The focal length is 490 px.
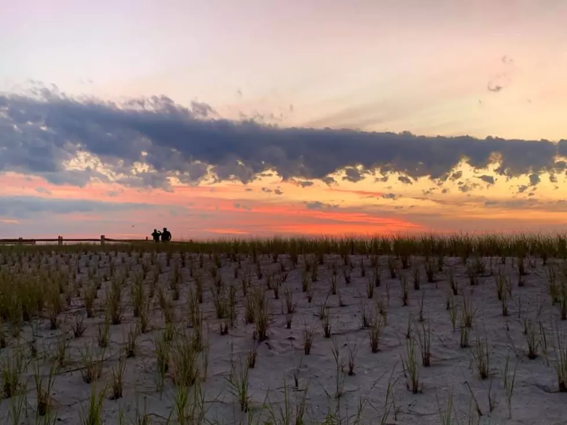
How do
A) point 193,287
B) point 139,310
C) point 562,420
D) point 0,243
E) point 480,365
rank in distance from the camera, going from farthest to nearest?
point 0,243
point 193,287
point 139,310
point 480,365
point 562,420

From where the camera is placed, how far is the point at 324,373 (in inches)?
207

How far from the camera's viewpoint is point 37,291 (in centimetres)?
849

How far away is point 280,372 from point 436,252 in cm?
683

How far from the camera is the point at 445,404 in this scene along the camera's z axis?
4.52 m

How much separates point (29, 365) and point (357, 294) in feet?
16.4

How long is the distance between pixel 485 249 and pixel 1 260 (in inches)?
623

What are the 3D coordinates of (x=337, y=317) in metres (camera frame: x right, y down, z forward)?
(0.79, 1.54, 7.12)

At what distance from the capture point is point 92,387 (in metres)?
4.52

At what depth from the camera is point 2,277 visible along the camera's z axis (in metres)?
10.1

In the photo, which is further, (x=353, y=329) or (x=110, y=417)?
(x=353, y=329)

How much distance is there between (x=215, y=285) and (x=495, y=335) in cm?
562

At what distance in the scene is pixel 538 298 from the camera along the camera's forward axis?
724cm

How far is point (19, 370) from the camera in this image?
5.04m

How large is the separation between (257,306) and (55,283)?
5181mm

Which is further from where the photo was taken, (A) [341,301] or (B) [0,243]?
(B) [0,243]

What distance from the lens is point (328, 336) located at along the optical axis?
6.30m

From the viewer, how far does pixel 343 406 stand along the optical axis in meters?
4.59

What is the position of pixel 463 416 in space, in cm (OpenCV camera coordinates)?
(159, 181, 430)

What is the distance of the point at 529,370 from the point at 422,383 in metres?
1.20

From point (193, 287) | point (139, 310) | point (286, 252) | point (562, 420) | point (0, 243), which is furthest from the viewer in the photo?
point (0, 243)

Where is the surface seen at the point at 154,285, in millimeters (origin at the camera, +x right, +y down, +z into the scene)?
(-2703, 1531, 10203)

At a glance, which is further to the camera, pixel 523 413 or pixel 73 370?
pixel 73 370
